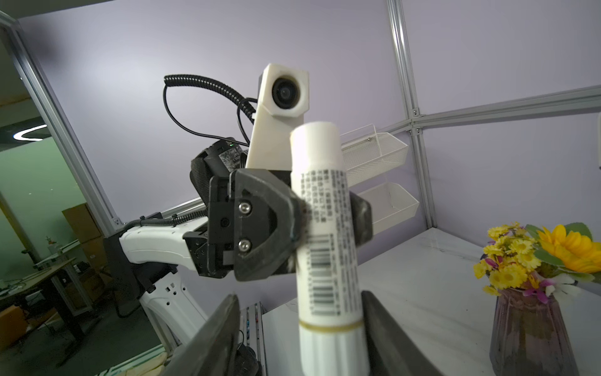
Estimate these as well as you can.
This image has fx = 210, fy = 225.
Q1. Where along the depth axis is pixel (x=147, y=303), counting from the camera? A rough figure will do.
A1. 0.39 m

Q2. Give me the difference in range between pixel (x=75, y=175) and pixel (x=497, y=318), the first being farther. A rough figure will do.
A2. 0.23 m

Q3. What's the depth of pixel (x=458, y=264) in this frame? A rough figure will do.
A3. 0.63 m

Q4. What is the distance between the camera and pixel (x=170, y=47)? A rough figure will do.
A4. 0.60 m

Q5. camera to pixel (x=84, y=180) distance pls
A rough figure will do.
A5. 0.58 m

